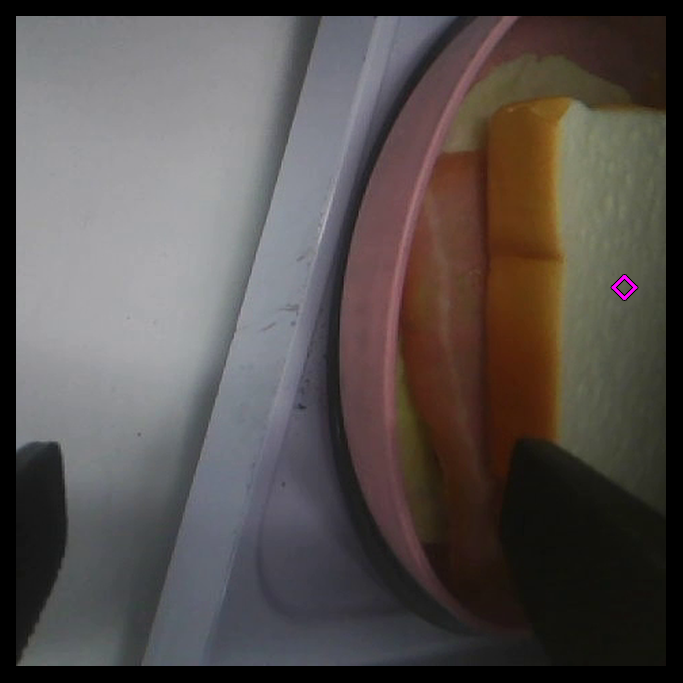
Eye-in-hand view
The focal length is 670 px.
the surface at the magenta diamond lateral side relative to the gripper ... Right.
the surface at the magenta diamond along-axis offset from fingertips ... 86 mm.
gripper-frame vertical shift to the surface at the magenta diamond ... Up by 8 mm.
